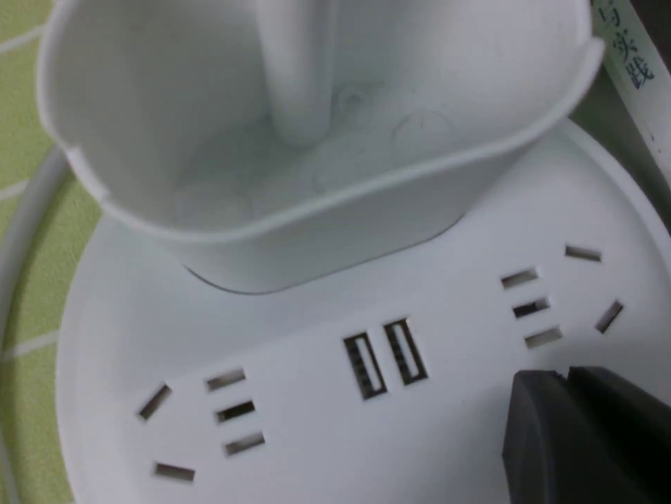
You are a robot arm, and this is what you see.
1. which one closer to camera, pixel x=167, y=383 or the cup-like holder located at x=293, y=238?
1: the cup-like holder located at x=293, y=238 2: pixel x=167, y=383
1: the cup-like holder located at x=293, y=238
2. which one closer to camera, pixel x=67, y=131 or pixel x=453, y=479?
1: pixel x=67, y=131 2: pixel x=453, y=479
1: pixel x=67, y=131
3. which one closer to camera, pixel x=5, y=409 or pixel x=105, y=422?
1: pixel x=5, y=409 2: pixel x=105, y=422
2: pixel x=105, y=422
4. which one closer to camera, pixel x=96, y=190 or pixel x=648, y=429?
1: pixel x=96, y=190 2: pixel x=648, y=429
1: pixel x=96, y=190
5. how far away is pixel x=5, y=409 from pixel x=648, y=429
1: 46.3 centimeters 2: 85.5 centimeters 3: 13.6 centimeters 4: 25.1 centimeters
3: 13.6 centimeters
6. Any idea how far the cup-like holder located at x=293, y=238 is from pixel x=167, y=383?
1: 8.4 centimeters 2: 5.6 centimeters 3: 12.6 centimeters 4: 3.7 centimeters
2: 5.6 centimeters
